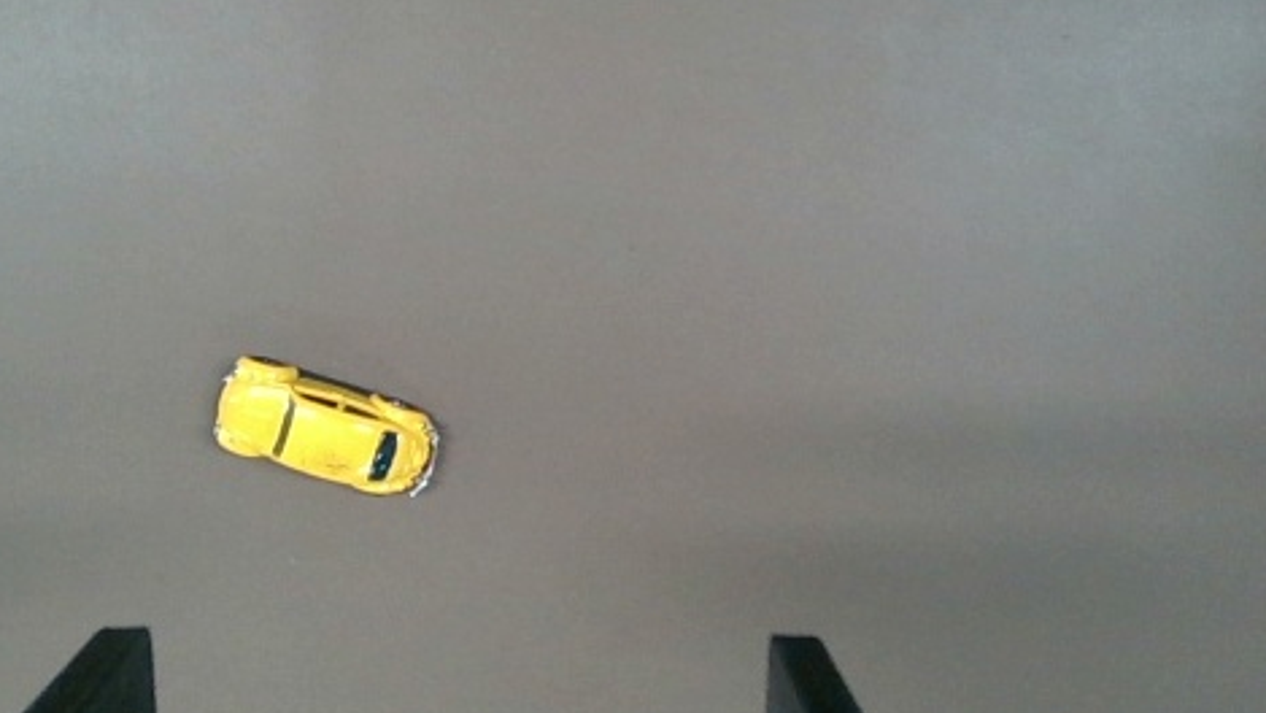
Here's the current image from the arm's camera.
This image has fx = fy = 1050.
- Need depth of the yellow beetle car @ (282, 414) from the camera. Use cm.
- I'd say 49.8 cm.
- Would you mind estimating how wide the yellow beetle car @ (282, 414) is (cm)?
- I'd put it at 4.5 cm.
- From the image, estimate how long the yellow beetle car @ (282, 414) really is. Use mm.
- It measures roughly 107 mm.
